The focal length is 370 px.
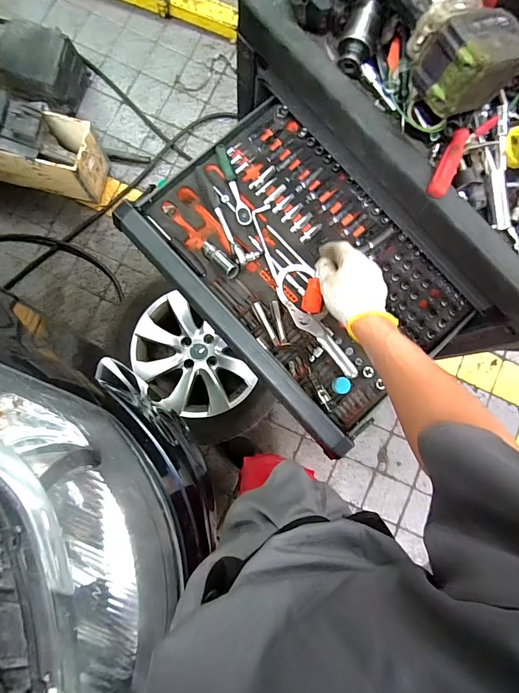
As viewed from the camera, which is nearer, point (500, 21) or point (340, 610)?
point (340, 610)

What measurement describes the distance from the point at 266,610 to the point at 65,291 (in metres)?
1.403

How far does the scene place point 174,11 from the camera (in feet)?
5.123

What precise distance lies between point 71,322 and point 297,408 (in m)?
1.146

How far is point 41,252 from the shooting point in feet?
4.781

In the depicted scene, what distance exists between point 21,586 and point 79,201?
1428 millimetres

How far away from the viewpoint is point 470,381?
1488 millimetres

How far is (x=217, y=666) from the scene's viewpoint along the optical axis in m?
0.296

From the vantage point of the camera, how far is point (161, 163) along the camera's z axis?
1.509 meters

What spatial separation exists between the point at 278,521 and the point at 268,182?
0.567 m

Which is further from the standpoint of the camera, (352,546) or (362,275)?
(362,275)

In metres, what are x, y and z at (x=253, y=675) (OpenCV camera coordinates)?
(-0.004, 0.247, 0.276)

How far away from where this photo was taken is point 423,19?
17.66 inches

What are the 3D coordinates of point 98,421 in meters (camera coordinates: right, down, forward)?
(-0.234, 0.109, 0.541)

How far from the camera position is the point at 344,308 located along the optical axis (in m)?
0.507

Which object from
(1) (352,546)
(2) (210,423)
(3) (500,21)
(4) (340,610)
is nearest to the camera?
(4) (340,610)

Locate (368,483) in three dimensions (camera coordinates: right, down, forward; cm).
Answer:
(41.2, 51.7, 139.2)

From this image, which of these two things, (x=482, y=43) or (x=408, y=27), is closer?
(x=482, y=43)

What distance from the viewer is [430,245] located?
0.588m

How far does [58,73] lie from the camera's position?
1.350 meters

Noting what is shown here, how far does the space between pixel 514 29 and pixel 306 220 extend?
13.87 inches

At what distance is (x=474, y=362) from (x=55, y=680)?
1.566 m

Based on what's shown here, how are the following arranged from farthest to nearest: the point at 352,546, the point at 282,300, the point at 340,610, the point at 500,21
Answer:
the point at 282,300
the point at 500,21
the point at 352,546
the point at 340,610
